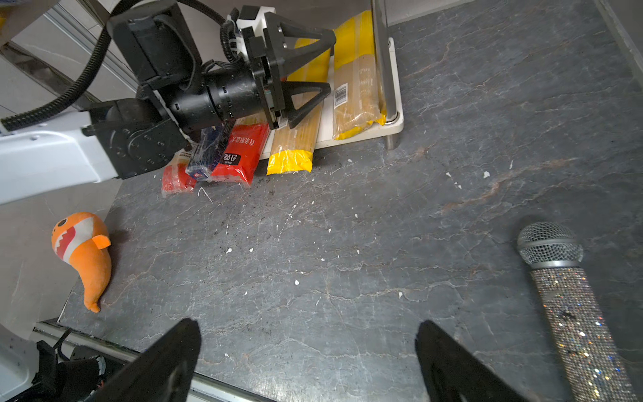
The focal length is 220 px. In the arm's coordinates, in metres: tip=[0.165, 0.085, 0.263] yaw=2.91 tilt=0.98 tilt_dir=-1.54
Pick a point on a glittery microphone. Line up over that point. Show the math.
Glittery microphone: at (550, 249)
Spot straight below the gripper: (371, 324)
Offset right in the image ≈ 0.196 m
Offset up in the image ≈ 0.066 m
Image right, in the arm's axes = (cos(yaw), sin(yaw)) = (cos(2.91), sin(2.91)) = (-0.973, 0.230)
Image up, in the arm's axes = (-sin(yaw), cos(yaw)) = (-0.230, -0.973)
Move = offset right · image right + offset up · image up = 0.196 · (-0.973, 0.230) + 0.066 · (-0.230, -0.973) = (-0.206, -0.019) m
Goal = tip + move = (0.165, 0.085) + (-0.206, -0.019) = (-0.041, 0.066) m
Length of the move = √((-0.206)² + (-0.019)²) = 0.207 m
Lined up to begin with (within 0.02 m)? 0.207 ≥ 0.02, so no
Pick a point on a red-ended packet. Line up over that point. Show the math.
Red-ended packet: at (235, 168)
Spot straight below the gripper: (371, 324)
Offset right in the image ≈ -0.184 m
Offset up in the image ≈ 0.218 m
Image right, in the arm's axes = (cos(yaw), sin(yaw)) = (cos(2.91), sin(2.91)) = (-0.973, 0.230)
Image up, in the arm's axes = (-sin(yaw), cos(yaw)) = (-0.230, -0.973)
Move = offset right · image right + offset up · image up = -0.184 · (-0.973, 0.230) + 0.218 · (-0.230, -0.973) = (0.129, -0.254) m
Goal = tip + move = (0.165, 0.085) + (0.129, -0.254) = (0.294, -0.169) m
Length of the move = √(0.129² + (-0.254)²) = 0.285 m
Lined up to begin with (within 0.02 m)? 0.285 ≥ 0.02, so no
